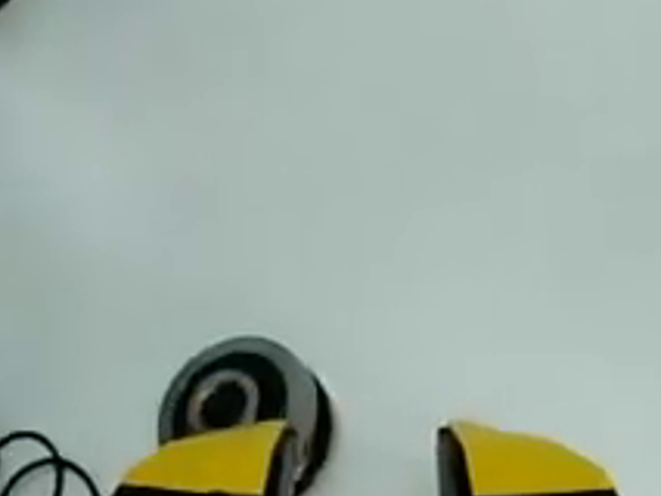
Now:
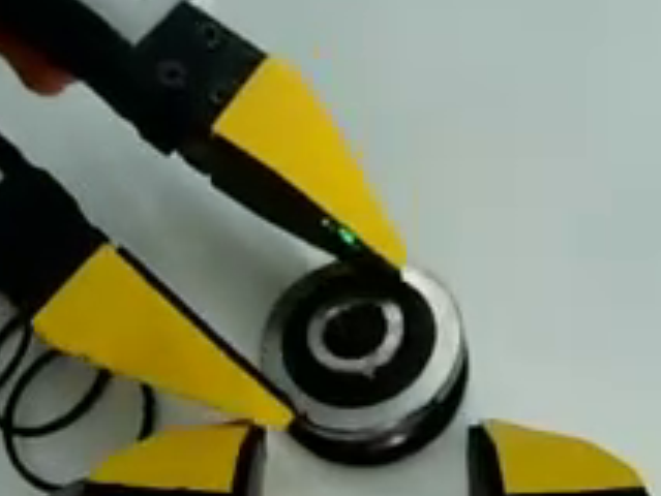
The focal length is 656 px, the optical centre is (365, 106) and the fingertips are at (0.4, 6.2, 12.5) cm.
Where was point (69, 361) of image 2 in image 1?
[33, 477]
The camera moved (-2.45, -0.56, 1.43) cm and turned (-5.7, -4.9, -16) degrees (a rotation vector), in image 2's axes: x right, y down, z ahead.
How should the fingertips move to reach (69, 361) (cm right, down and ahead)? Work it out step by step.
Same point in image 1: (33, 477)
Lens distortion: too large to triangulate
Depth ≈ 15.1 cm
Right of the camera ≈ -7.8 cm
Down from the camera ≈ 6.7 cm
Offset = (right, down, depth) - fingertips = (-7.8, 6.7, 15.1) - (0.4, 6.2, 12.5) = (-8.2, 0.5, 2.6) cm
If I closed now, would that point be between the fingertips? no
